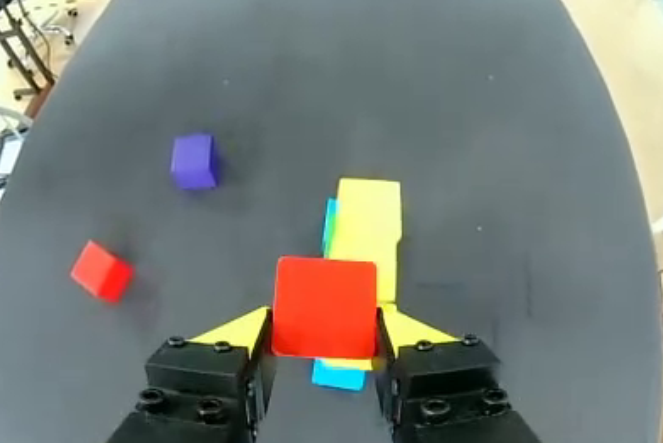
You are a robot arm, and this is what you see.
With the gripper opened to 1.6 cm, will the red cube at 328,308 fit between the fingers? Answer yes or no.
No
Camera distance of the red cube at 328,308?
0.097 m
